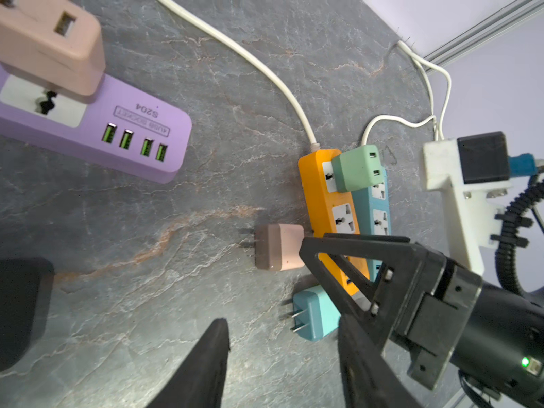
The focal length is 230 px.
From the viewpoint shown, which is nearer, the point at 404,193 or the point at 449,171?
the point at 449,171

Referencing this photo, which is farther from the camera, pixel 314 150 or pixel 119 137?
pixel 314 150

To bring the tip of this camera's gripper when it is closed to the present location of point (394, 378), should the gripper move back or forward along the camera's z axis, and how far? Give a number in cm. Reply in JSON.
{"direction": "back", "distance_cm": 3.1}

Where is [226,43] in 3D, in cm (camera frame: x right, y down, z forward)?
(-4.8, -16.1, 24.4)

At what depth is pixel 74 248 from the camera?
158mm

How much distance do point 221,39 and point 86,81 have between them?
6.26 inches

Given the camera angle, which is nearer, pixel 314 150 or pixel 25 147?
pixel 25 147

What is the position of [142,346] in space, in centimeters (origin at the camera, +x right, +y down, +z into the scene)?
(-9.3, 9.6, 17.1)

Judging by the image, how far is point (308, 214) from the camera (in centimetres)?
27.7

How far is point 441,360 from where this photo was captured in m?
0.120

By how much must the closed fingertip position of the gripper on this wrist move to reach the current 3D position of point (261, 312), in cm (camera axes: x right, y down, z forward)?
(-1.2, 4.9, 13.1)

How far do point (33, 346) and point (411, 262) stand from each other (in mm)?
224

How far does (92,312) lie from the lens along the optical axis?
0.158m

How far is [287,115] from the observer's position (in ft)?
0.925

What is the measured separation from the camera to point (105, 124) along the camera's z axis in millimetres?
150

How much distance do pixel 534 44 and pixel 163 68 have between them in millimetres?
756

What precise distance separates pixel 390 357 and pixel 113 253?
371 mm

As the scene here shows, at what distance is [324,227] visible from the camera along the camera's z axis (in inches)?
10.24

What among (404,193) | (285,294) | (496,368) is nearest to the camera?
(496,368)

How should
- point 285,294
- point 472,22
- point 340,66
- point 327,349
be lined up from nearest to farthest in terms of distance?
point 285,294 < point 327,349 < point 340,66 < point 472,22

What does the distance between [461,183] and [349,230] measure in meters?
0.134

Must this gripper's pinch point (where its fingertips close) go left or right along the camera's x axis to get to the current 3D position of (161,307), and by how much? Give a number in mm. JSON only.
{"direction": "left", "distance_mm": 87}

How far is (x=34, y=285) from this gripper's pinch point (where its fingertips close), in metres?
0.129

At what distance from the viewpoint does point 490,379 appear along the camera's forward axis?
128 millimetres

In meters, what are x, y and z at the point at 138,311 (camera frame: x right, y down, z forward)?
(-0.097, 0.073, 0.172)

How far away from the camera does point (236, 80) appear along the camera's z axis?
0.814 ft

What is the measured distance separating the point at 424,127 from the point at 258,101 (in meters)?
0.455
